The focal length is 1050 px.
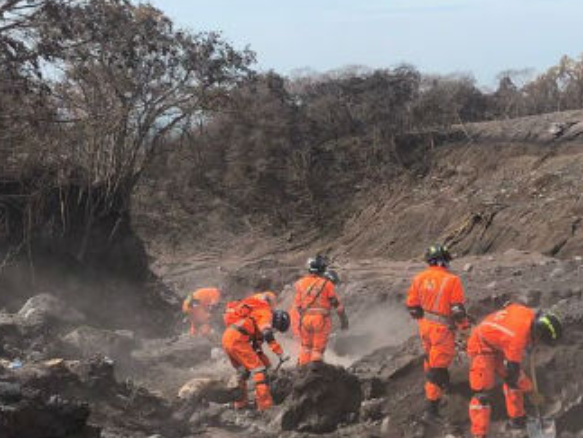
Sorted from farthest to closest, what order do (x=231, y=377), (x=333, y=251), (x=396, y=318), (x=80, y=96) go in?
(x=333, y=251) > (x=80, y=96) > (x=396, y=318) > (x=231, y=377)

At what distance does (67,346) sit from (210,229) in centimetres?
1805

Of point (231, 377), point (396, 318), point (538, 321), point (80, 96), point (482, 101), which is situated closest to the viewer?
point (538, 321)

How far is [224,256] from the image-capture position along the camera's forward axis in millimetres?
30585

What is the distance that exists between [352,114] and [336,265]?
9629 millimetres

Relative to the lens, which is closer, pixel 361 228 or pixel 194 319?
pixel 194 319

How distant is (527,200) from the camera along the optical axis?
2558cm

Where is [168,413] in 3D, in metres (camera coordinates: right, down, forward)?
(-1.28, 2.03, 10.97)

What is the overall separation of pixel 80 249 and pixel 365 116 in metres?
14.2

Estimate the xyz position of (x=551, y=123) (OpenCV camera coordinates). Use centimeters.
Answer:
(744, -275, 3039)

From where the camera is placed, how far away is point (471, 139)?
31.4 meters

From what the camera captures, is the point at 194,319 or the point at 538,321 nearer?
the point at 538,321

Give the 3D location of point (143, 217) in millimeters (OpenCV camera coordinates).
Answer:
(-4450, -56, 31413)

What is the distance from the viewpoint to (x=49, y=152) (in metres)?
18.9

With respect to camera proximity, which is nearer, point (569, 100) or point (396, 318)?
point (396, 318)

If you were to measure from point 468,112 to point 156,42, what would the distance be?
1609 centimetres

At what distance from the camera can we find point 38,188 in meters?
19.9

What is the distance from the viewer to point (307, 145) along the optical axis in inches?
1303

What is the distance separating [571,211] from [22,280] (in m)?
11.9

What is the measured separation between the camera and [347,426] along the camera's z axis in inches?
420

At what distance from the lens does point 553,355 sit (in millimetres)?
10519

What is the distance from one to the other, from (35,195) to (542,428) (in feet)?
40.6

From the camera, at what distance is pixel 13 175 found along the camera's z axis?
19.0m
